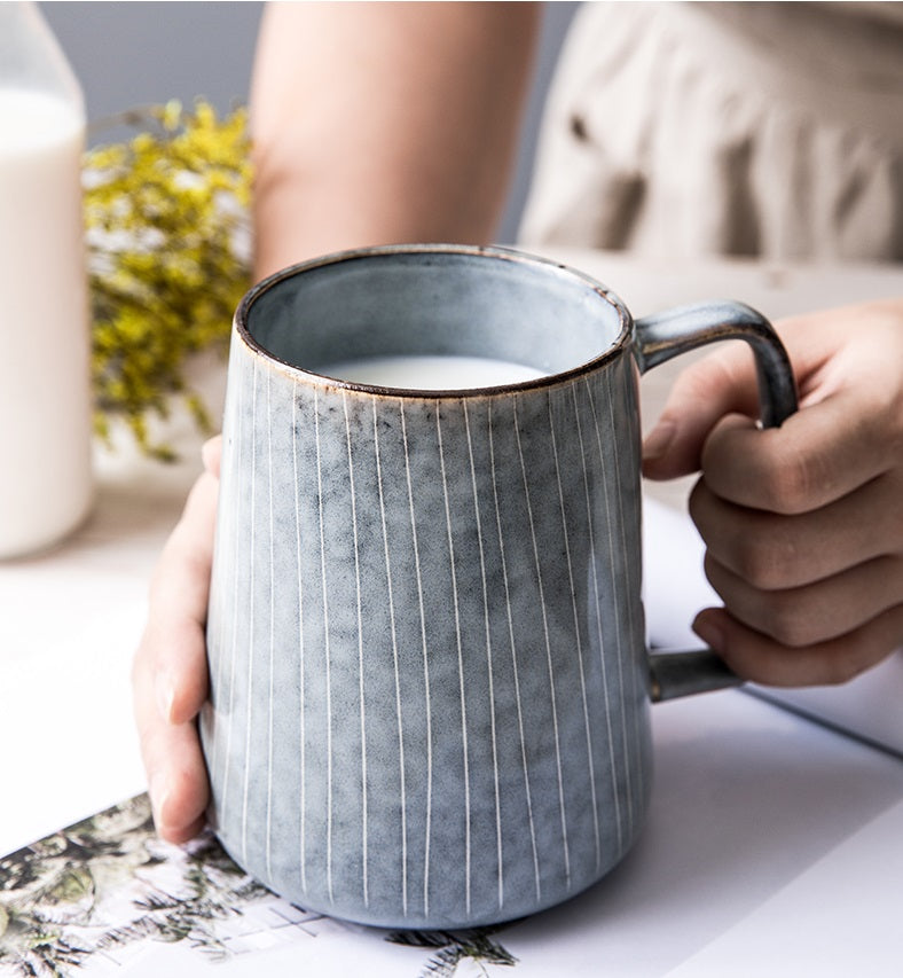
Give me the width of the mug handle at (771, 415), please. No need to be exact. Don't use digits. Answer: thirty-two millimetres
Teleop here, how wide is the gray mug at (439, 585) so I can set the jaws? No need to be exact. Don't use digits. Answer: one hundred six millimetres
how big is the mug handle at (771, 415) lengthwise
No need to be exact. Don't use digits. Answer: eighty-five millimetres
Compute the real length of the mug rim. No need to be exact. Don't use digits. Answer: eighty-two millimetres
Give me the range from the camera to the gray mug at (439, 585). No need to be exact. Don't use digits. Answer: three hundred eighty-four millimetres
